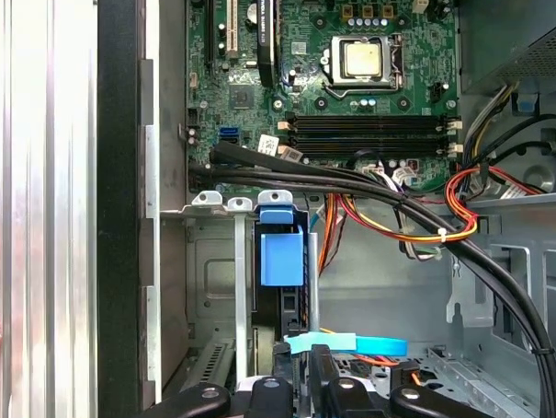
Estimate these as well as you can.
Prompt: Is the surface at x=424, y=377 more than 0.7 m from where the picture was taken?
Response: No.

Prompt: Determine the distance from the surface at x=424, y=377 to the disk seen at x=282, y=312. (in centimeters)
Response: 17.0

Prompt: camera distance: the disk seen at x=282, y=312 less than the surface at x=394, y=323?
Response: Yes.

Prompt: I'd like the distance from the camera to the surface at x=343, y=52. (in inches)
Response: 12.8

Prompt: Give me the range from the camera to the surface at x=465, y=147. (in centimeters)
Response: 32.0

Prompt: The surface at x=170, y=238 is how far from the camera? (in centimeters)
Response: 28.1

